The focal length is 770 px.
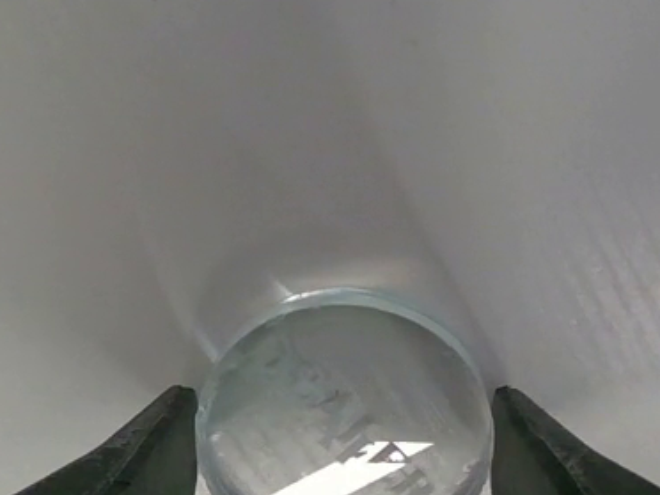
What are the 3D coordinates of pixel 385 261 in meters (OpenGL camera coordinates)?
(0.010, -0.003, -0.142)

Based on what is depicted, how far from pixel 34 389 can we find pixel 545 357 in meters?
0.102

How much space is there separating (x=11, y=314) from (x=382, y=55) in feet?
0.283

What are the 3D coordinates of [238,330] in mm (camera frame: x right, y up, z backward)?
(-18, -16, -148)

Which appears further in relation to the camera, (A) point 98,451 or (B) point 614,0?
(B) point 614,0

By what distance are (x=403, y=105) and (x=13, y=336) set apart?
88 millimetres

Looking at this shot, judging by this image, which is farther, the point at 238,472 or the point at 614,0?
the point at 238,472

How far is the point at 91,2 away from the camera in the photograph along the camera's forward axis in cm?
13.4

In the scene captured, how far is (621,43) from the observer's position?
0.130 meters

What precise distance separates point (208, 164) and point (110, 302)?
0.110 feet

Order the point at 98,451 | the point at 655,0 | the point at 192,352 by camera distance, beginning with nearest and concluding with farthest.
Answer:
the point at 98,451 → the point at 655,0 → the point at 192,352

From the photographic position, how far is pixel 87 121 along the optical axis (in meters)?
0.139

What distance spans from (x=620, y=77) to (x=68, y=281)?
0.350ft

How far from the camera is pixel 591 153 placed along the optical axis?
0.442 feet

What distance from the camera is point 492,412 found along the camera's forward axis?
0.147 m

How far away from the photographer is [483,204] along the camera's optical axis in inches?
5.45

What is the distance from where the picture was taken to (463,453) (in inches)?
5.85

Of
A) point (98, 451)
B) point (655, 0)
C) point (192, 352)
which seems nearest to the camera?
point (98, 451)

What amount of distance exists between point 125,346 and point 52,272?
0.020 metres

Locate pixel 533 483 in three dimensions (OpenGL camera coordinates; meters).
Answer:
(0.029, -0.034, -0.107)

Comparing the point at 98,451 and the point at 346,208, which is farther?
the point at 346,208

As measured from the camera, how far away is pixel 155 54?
13.5 centimetres

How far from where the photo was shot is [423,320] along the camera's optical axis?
0.473ft
